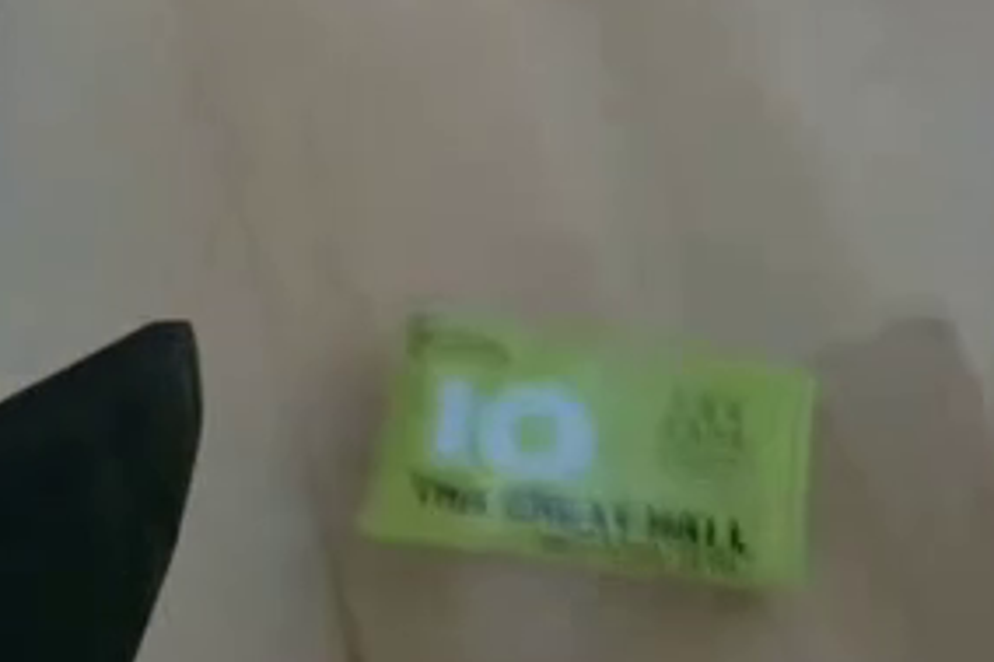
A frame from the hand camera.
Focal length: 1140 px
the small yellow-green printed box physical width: 2.6 cm
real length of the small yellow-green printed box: 5.3 cm
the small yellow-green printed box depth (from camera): 13.8 cm
